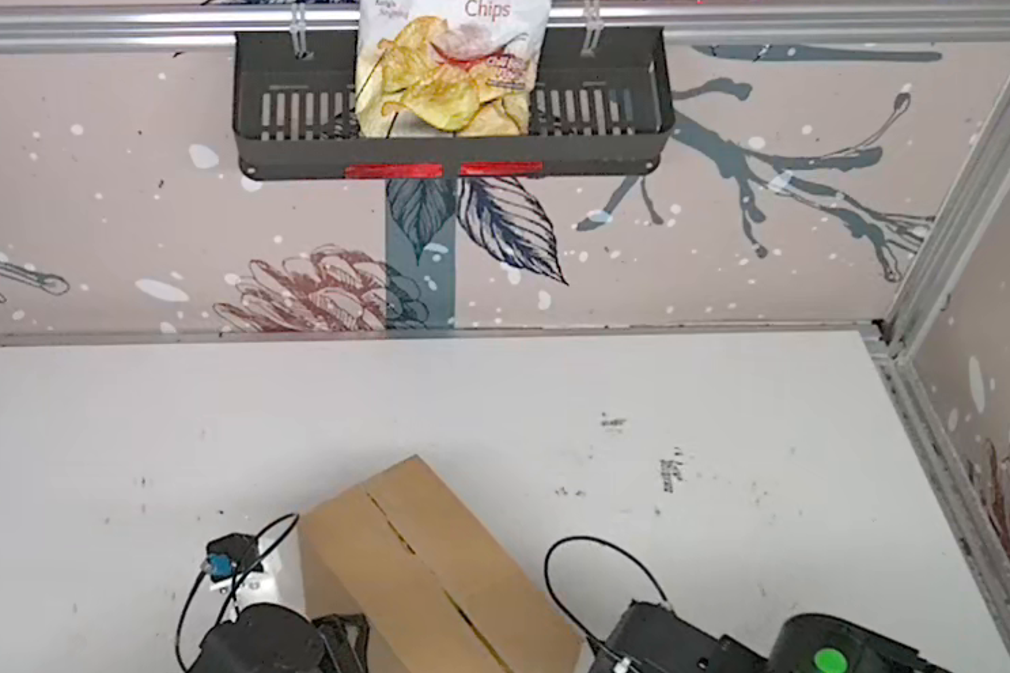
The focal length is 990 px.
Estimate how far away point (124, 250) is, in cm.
119.0
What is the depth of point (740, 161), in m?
1.105
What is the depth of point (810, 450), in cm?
112.0
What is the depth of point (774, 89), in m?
1.039
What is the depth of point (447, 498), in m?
0.883
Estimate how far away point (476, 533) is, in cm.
85.9
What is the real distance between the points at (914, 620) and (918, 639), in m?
0.020
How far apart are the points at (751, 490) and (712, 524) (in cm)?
6.3
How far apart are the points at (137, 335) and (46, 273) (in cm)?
13.2
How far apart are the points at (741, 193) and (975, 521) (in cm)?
45.5
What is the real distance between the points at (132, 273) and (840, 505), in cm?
86.6
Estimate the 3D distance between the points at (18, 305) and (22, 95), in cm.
29.7
